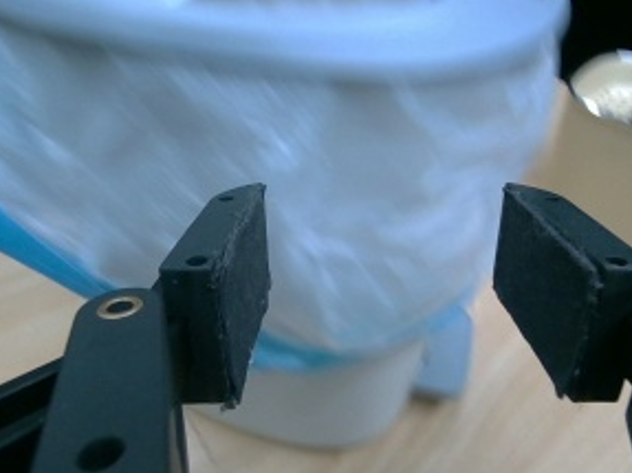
Let me know the depth of pixel (386, 416). No need to be exact. Answer in a sentence.
=> It's 28 cm away.
Let me know the depth of pixel (289, 256). No need to be exact. Answer in a sentence.
=> It's 15 cm away.
Let me know the depth of pixel (399, 276). No need to be exact. Answer in a sentence.
=> It's 15 cm away.
Let me know the depth of pixel (316, 56). No need to be exact. Answer in a sentence.
=> It's 12 cm away.
Let me know the depth of pixel (166, 146). No need to be exact. Answer in a sentence.
=> It's 14 cm away.
Let me know the depth of pixel (18, 133). No need to be exact. Answer in a sentence.
=> It's 15 cm away.
